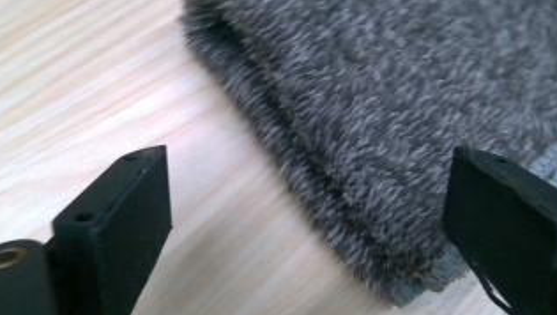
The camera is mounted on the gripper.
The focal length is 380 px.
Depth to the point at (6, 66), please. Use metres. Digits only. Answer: 0.135
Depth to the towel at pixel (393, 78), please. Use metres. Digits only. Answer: 0.118
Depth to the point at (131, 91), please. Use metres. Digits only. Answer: 0.135
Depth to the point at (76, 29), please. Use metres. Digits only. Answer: 0.144
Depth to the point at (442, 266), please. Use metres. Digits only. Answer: 0.092
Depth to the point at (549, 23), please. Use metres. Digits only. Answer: 0.134
